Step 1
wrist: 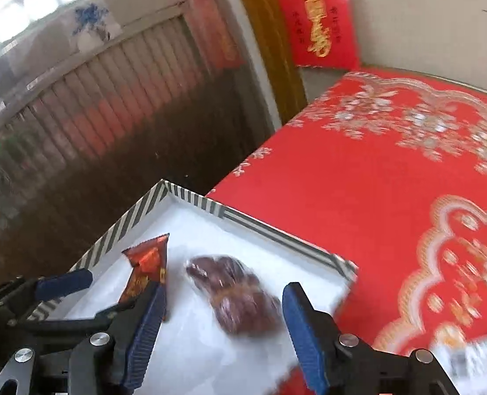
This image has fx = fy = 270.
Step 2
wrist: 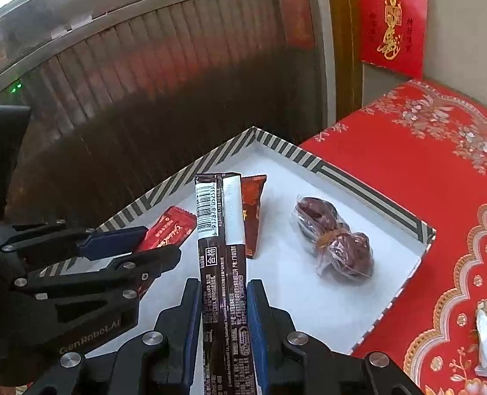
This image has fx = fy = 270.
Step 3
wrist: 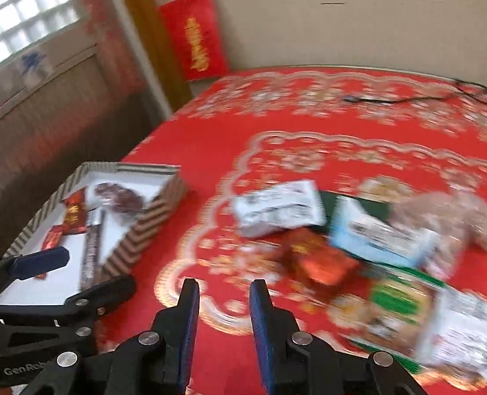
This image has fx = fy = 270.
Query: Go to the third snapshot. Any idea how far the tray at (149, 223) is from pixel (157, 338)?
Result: 217mm
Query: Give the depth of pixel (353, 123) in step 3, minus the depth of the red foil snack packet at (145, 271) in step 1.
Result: 151mm
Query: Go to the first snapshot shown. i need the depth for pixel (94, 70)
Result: 339mm
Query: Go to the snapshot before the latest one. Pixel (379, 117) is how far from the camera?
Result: 356mm
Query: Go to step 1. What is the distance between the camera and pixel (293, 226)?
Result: 244mm
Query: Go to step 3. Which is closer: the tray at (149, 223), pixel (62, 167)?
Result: the tray at (149, 223)
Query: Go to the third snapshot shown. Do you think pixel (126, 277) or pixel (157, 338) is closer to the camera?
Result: pixel (157, 338)
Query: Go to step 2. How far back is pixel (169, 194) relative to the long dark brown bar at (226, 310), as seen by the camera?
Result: 164mm
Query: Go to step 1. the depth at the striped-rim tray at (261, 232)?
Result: 211mm
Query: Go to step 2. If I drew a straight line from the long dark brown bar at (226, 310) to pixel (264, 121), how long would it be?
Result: 504mm
